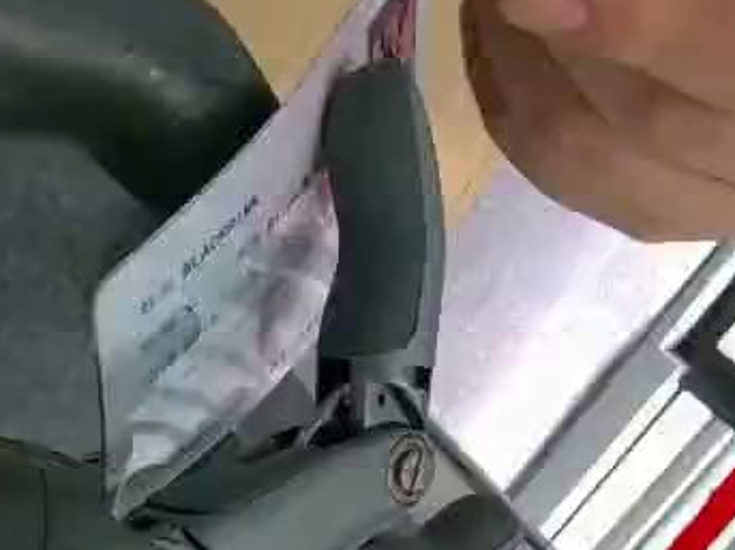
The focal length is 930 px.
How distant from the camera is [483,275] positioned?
2.350 metres

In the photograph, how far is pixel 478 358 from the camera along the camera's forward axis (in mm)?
2630

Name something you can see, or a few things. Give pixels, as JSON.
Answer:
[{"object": "white printed plastic card", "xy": [236, 277]}]

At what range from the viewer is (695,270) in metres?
3.270

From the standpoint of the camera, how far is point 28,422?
1.578 meters

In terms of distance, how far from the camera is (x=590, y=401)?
3.452m

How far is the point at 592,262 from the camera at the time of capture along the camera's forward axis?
2702mm

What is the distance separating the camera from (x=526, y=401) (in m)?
3.033

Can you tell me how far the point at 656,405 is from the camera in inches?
136.30

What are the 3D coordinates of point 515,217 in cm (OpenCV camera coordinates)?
(35.8, -14.1, 227.4)
